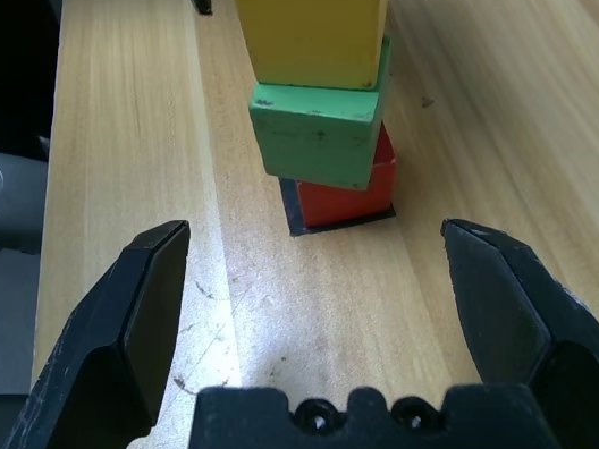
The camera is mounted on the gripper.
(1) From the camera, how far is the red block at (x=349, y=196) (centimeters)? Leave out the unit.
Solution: 19.2
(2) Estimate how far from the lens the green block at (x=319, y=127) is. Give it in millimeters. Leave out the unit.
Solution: 147
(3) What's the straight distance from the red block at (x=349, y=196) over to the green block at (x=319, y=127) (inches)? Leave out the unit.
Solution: 2.0
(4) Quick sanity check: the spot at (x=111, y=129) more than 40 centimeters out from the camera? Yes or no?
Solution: No.
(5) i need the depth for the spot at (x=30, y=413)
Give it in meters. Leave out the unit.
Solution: 0.066
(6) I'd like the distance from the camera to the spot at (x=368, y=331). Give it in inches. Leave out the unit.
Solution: 7.2
